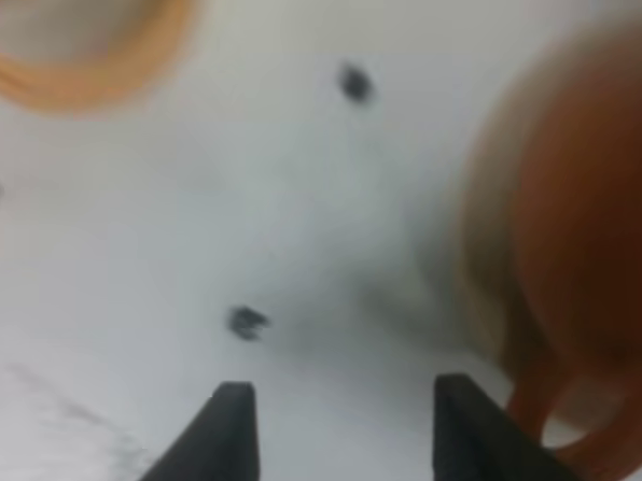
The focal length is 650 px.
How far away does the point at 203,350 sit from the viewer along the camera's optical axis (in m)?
0.181

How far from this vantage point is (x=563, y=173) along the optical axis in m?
0.173

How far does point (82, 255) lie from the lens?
0.181 meters

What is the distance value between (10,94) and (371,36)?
0.098 meters

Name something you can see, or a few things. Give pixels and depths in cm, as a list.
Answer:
- teapot [584,231]: 17.1 cm

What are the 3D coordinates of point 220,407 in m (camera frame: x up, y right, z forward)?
(-0.026, -0.016, 0.104)

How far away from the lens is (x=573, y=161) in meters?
0.173

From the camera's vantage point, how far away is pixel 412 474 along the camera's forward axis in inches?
7.16

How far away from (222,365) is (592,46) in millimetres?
132

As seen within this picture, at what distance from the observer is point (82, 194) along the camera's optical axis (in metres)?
0.180

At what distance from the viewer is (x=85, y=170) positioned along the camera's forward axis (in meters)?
0.180

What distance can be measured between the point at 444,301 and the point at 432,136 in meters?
0.045

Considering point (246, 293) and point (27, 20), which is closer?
point (27, 20)

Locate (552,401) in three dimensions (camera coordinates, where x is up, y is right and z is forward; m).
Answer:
(-0.041, 0.059, 0.169)

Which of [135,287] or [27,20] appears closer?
[27,20]

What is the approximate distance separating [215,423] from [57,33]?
10.2cm

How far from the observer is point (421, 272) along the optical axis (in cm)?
18.1
